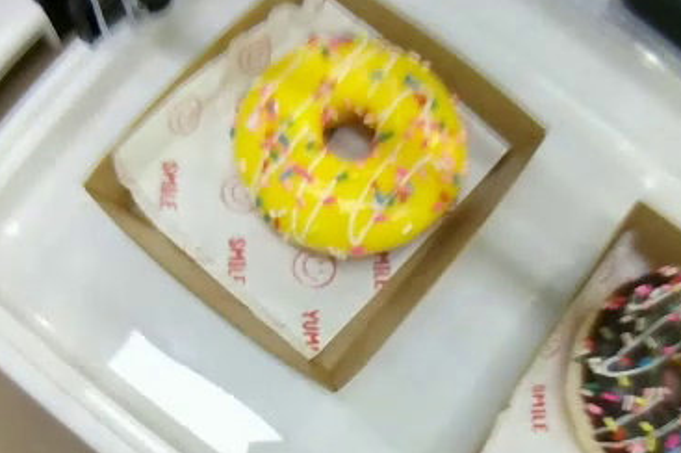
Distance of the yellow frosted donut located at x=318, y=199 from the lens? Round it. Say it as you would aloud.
Ten inches.
